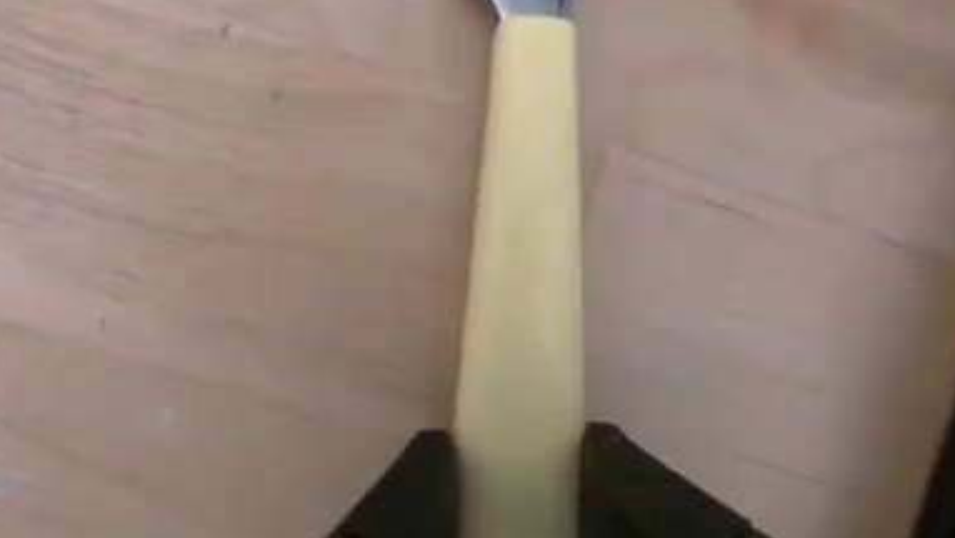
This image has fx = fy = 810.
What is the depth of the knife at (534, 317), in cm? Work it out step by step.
True size ~ 1.3 cm
Edges: (465, 317), (580, 318)
Size in pixels = sqrt((580 - 465)**2 + (318 - 317)**2) = 115 px
Depth = focal length * true size / size in pixels = 810 * 1.3 / 115 = 9.2 cm
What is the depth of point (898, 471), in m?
0.109
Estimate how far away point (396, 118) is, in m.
0.098
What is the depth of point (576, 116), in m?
0.096
